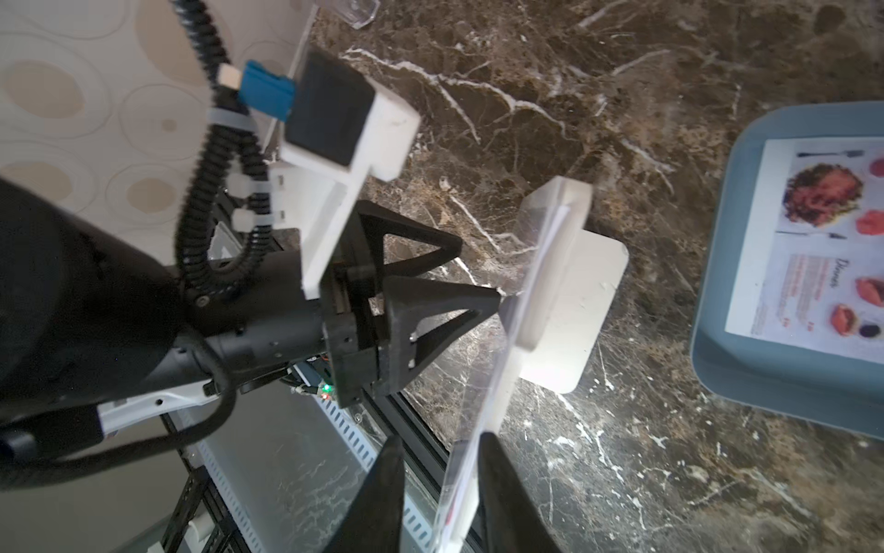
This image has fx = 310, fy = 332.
Seen from the wrist camera, the menu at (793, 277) is offset from the fingertips by 0.260 metres right.
Seen from the wrist camera, the grey-blue tray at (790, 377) is offset from the fingertips by 0.264 metres right.
Counting only the direction the gripper points, the grey-blue tray is ahead of the jaw tips by 0.117 metres.
The menu lies ahead of the gripper tips, along the gripper axis, by 0.143 metres.
